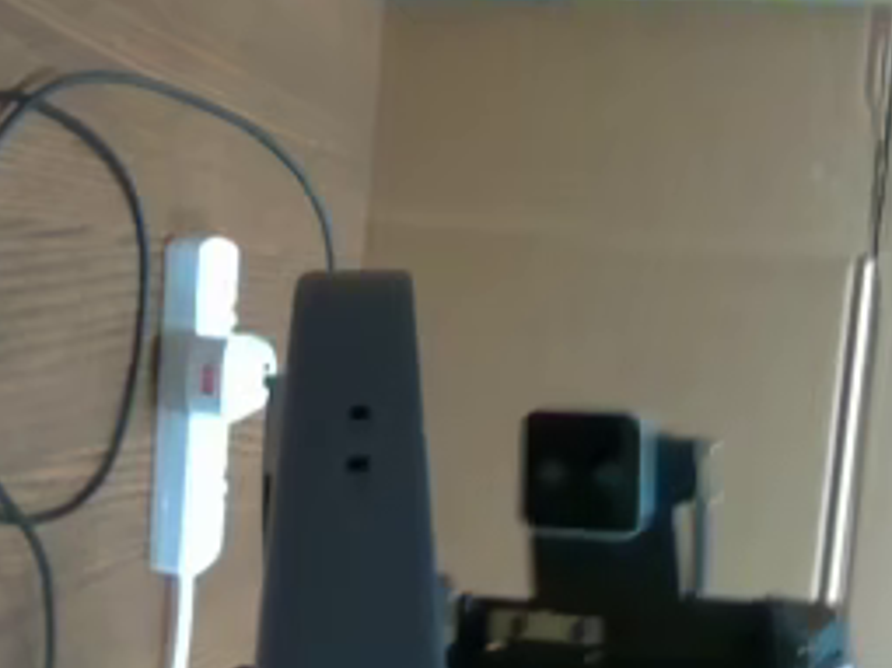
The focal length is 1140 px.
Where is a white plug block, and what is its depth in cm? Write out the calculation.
Pixel: (215, 361)
Endpoints: (208, 566), (222, 237)
Apparent size = sqrt((222 - 208)^2 + (566 - 237)^2) = 329 px
True size: about 20.8 cm
Distance from the camera = focal length * true size / apparent size = 1140 * 20.8 / 329 = 72.1 cm
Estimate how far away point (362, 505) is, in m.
0.092
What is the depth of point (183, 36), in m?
0.675
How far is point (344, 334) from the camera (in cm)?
11.1
